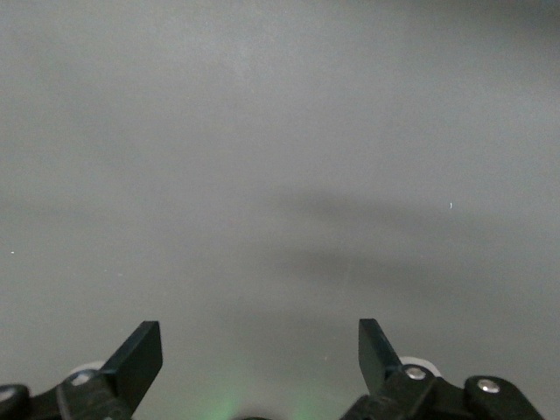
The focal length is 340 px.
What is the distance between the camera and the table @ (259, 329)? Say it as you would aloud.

Sixty centimetres

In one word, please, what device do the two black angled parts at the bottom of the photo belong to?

Gripper

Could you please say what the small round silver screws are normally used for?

They are normally used to fasten parts together.

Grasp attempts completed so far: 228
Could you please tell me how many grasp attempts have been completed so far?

228 grasp attempts

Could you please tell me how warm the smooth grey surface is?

I can't tell its temperature from the photo.

